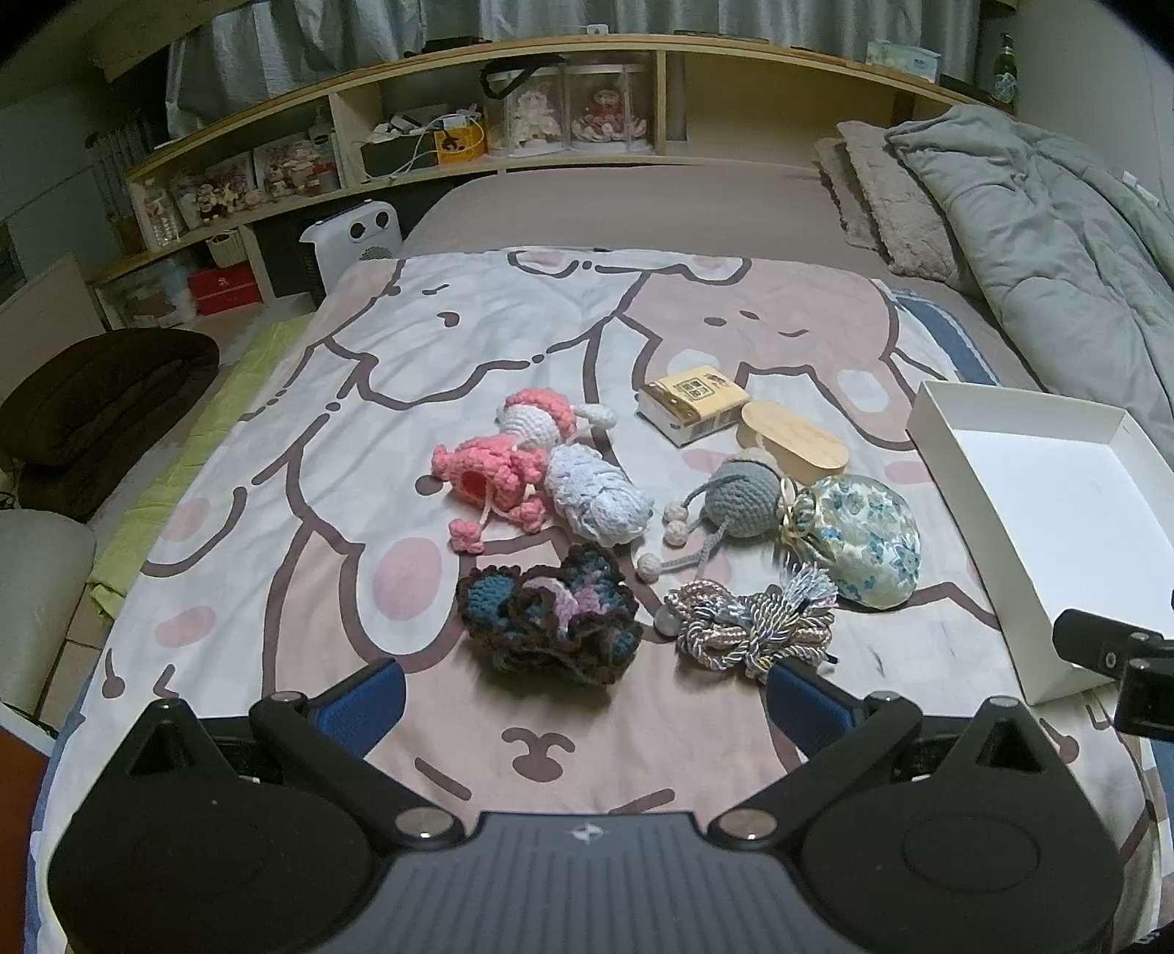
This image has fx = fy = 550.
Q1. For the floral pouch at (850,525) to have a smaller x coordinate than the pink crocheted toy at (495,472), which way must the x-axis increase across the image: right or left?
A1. left

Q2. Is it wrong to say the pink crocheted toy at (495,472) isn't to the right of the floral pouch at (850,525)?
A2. no

